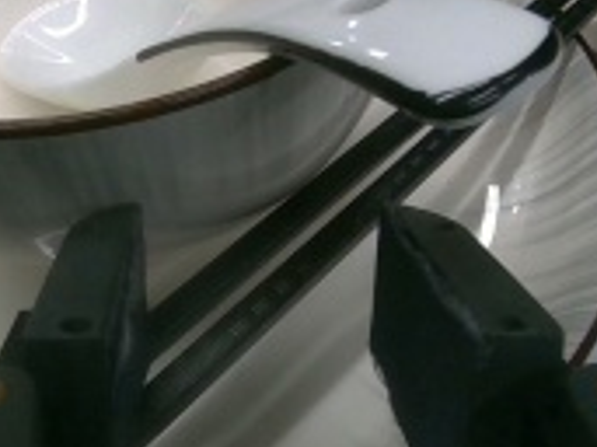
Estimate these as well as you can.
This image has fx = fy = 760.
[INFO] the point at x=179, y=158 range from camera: 100 millimetres
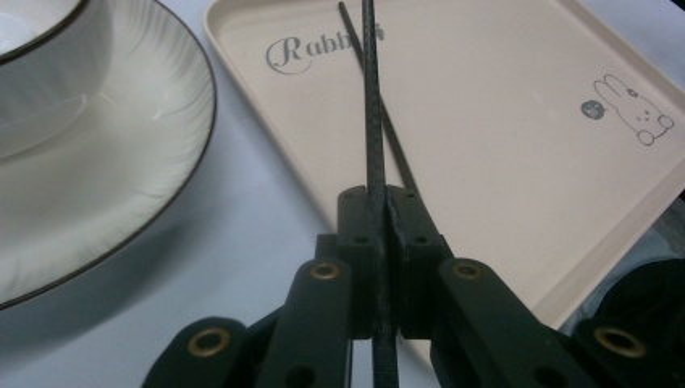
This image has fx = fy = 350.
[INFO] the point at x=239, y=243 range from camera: 162 millimetres
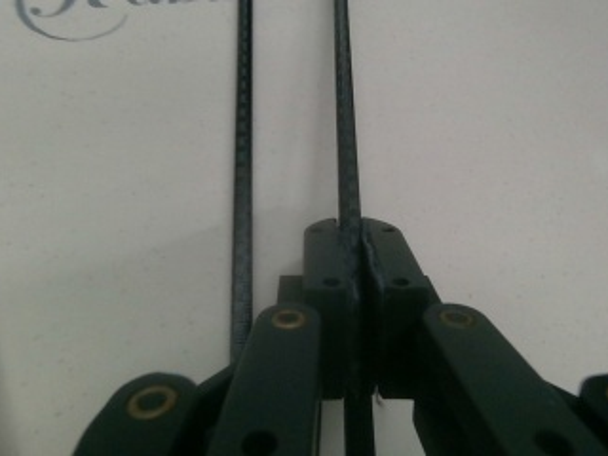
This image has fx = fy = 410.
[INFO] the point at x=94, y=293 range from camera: 100 millimetres
